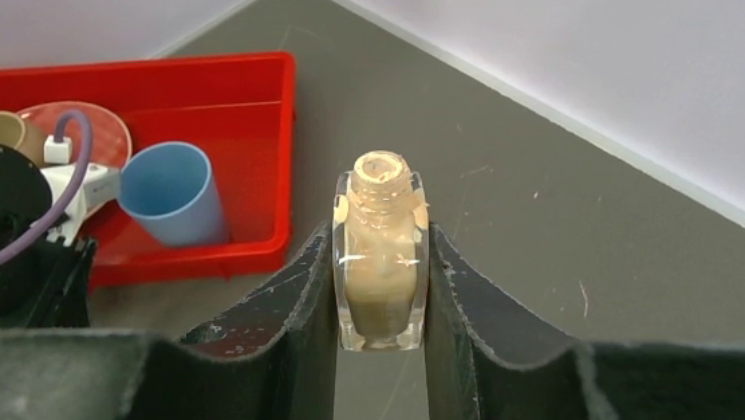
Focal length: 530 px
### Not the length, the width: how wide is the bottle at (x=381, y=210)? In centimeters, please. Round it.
2 centimeters

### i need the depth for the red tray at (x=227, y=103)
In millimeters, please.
723 millimeters

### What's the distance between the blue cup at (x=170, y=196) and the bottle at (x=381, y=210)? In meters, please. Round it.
0.49 meters

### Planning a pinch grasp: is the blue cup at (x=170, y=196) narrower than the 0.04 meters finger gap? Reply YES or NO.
NO

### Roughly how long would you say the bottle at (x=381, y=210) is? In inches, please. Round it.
2 inches

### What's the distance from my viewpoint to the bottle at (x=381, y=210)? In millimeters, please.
113 millimeters

